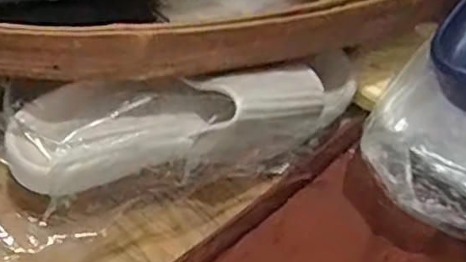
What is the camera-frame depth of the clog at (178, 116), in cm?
46.8
